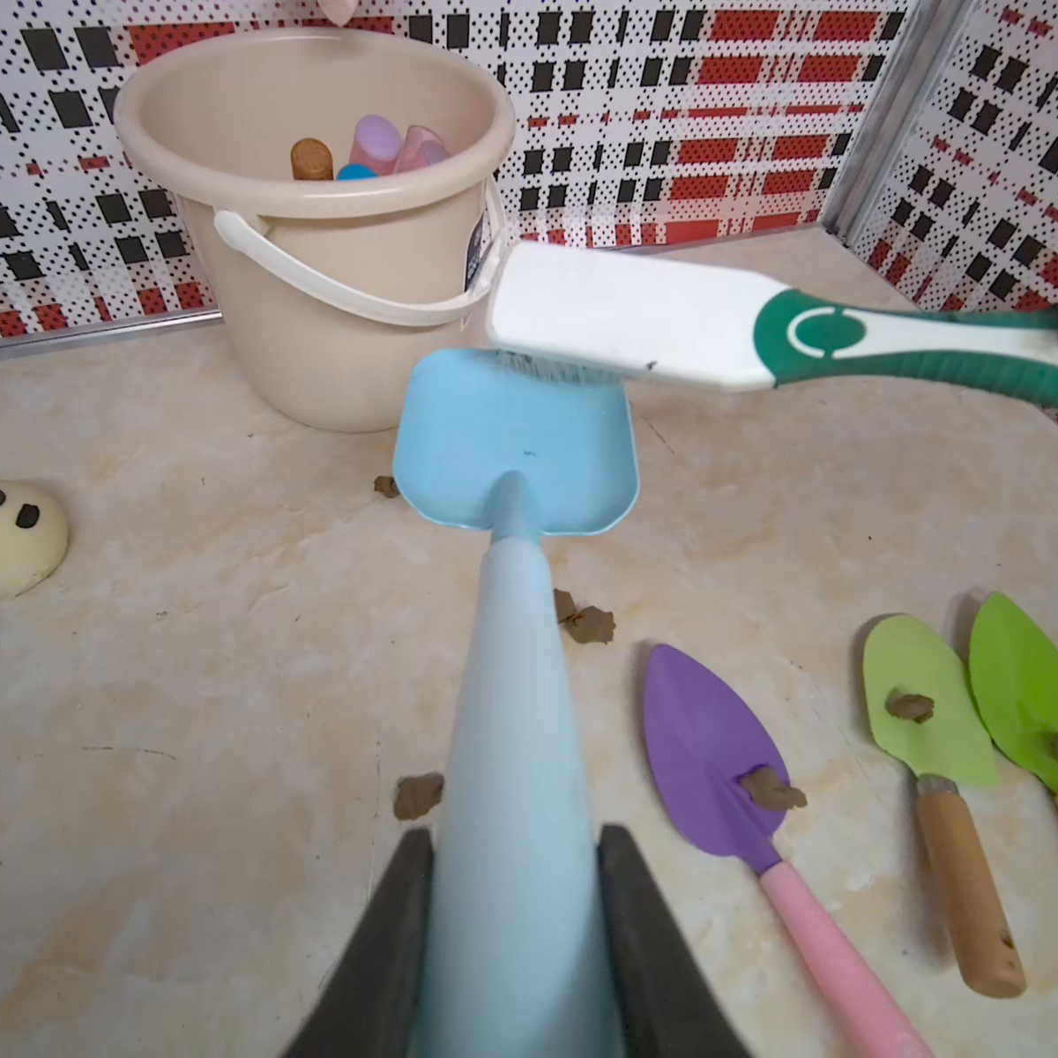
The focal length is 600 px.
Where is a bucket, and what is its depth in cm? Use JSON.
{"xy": [297, 301], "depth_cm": 32.9}
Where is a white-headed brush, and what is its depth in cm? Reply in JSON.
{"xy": [626, 316], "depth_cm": 17.6}
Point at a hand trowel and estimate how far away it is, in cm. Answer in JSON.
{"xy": [517, 441], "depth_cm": 17.3}
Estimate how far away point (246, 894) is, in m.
0.273
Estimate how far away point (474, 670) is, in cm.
10.5
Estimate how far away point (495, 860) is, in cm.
7.5
